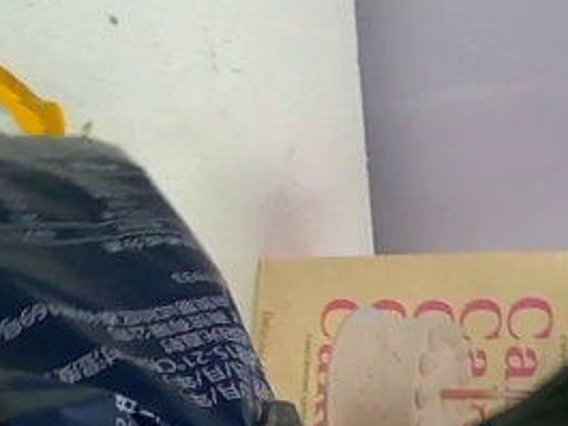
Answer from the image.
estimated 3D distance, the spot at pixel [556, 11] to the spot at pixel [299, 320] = 428 millimeters
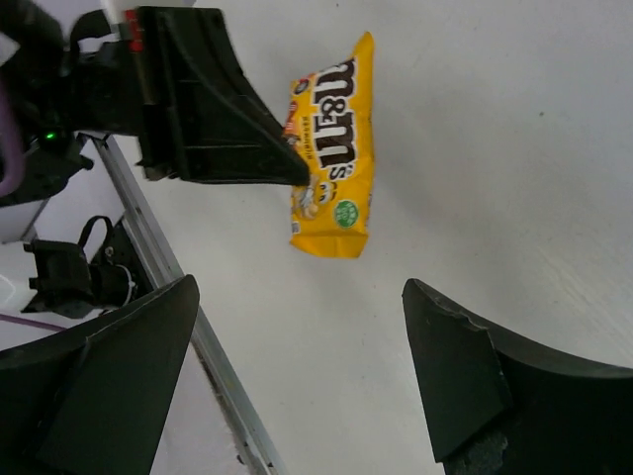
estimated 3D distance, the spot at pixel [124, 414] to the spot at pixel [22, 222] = 844 millimeters
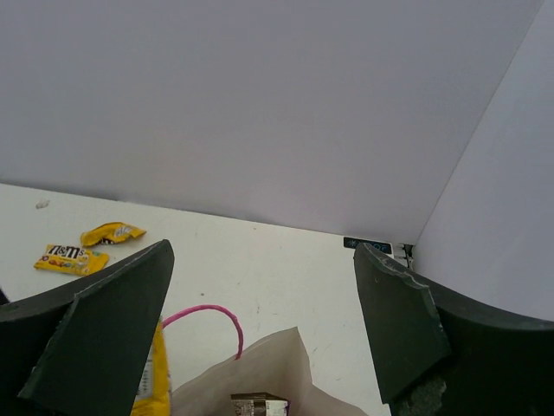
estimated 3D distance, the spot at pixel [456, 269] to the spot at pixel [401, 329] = 568 millimeters
